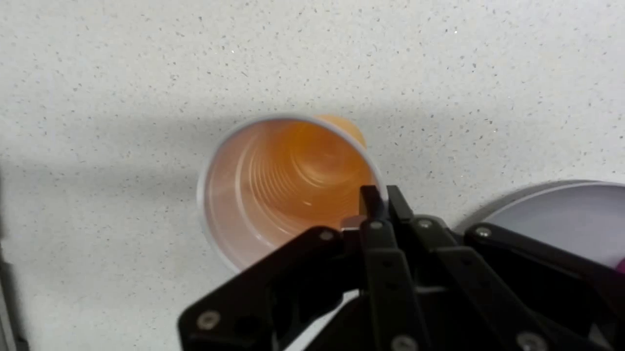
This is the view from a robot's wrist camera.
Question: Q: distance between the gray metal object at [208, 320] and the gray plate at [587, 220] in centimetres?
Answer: 37.1 centimeters

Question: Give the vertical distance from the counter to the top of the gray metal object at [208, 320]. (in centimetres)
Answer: 24.9 centimeters

